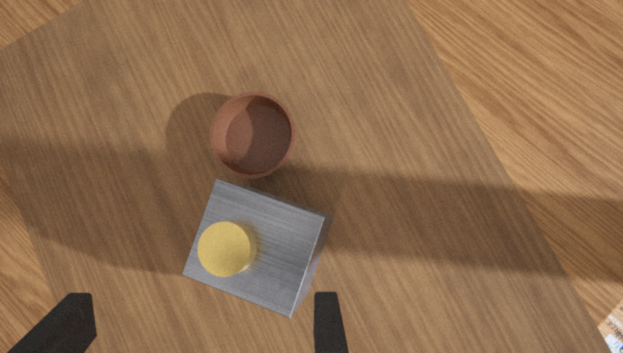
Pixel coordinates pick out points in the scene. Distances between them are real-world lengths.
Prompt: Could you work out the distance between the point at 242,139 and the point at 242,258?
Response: 114 millimeters

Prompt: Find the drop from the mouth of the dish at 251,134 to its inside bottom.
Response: 16 millimeters

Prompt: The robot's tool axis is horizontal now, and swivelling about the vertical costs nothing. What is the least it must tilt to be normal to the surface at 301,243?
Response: 90°

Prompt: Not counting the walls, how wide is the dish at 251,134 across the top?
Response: 58 millimeters

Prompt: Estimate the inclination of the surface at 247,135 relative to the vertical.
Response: 90°

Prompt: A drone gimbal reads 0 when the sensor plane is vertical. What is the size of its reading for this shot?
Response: 81°

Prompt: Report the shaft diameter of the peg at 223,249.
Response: 30 millimeters

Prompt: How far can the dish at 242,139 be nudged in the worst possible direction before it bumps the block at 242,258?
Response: 5 millimeters

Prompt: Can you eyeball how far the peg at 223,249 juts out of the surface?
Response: 13 millimeters

